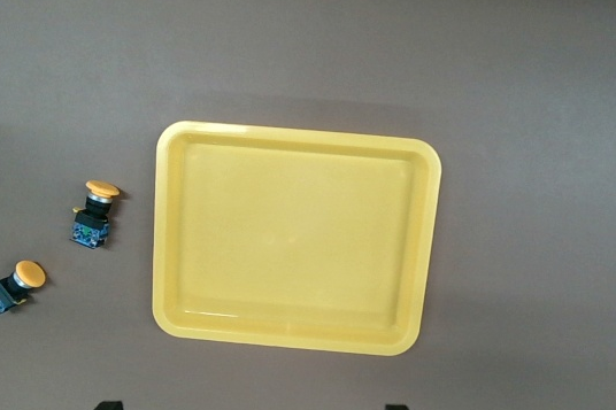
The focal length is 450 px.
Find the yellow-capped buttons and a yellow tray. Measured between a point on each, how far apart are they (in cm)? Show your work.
Yellow-capped buttons: pixel (93, 213), depth ~ 54.4 cm
Yellow tray: pixel (298, 338), depth ~ 56.0 cm
Offset across the image ~ 29.6 cm
Depth offset = 56.0 - 54.4 = 1.6 cm
Distance = sqrt(offset across the image**2 + depth offset**2) = sqrt(29.6**2 + 1.6**2) = 29.6 cm
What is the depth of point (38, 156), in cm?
55.9
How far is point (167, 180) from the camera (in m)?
0.528
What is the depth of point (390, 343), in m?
0.554
